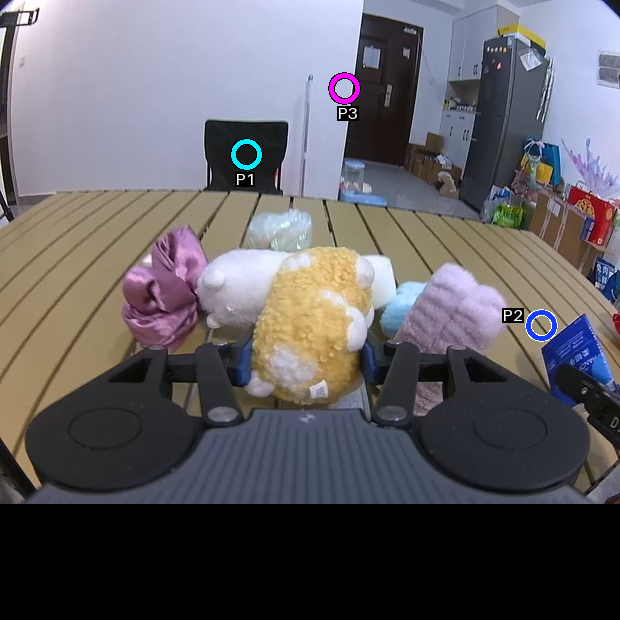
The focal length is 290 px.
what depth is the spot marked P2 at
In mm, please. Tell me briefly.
251 millimeters or so.
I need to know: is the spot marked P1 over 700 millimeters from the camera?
yes
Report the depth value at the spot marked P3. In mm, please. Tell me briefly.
Approximately 1415 millimeters.
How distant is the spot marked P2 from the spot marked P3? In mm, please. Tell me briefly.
roughly 1557 millimeters
